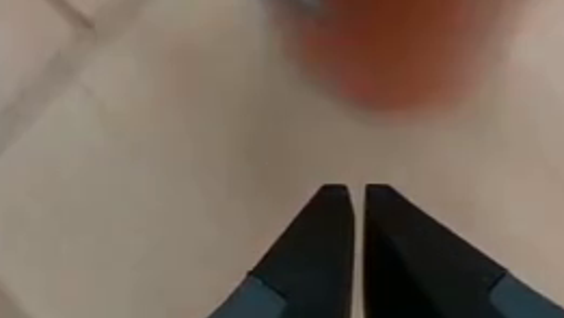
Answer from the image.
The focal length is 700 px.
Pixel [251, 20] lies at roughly 19.6 cm from the camera.
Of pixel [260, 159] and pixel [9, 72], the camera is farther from pixel [9, 72].
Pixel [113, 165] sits 19.6 cm from the camera.
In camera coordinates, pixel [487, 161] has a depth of 18.4 cm.
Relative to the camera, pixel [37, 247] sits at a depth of 19.6 cm.
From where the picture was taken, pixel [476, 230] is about 18.2 cm away.
